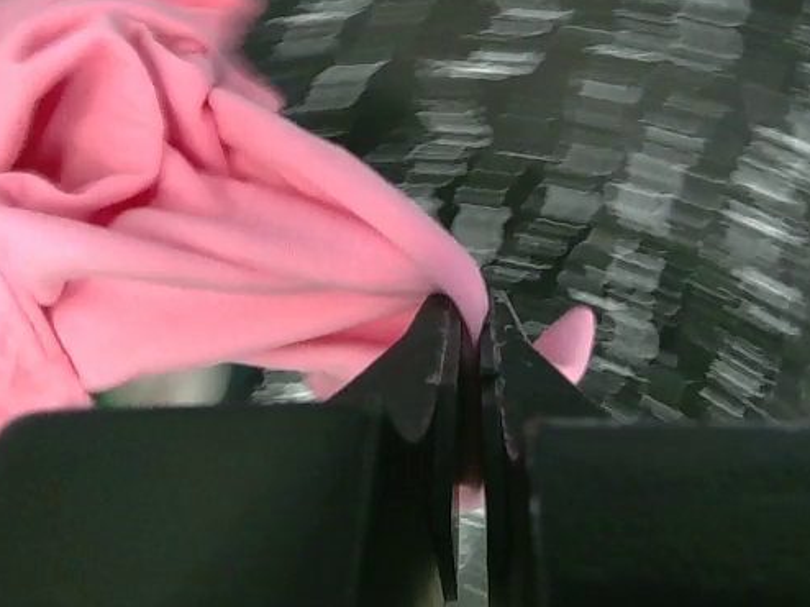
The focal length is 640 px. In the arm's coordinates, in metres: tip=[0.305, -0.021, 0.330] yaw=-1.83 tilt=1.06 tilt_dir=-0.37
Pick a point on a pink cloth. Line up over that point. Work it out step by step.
Pink cloth: pixel (154, 225)
Going straight down, the gripper lands at: (385, 327)
Error right in the image ≈ -0.072 m
Error up in the image ≈ 0.015 m
Image right, in the arm's axes = (cos(yaw), sin(yaw)) = (cos(-1.83), sin(-1.83)) = (-0.256, -0.967)
Image up, in the arm's axes = (-sin(yaw), cos(yaw)) = (0.967, -0.256)
Move = error right × image right + error up × image up = -0.072 × (-0.256, -0.967) + 0.015 × (0.967, -0.256) = (0.033, 0.066) m
New position = tip + move = (0.305, -0.021) + (0.033, 0.066) = (0.338, 0.045) m
Length of the move = √(0.033² + 0.066²) = 0.074 m
Lined up to begin with (within 0.02 m)? 0.074 ≥ 0.02, so no
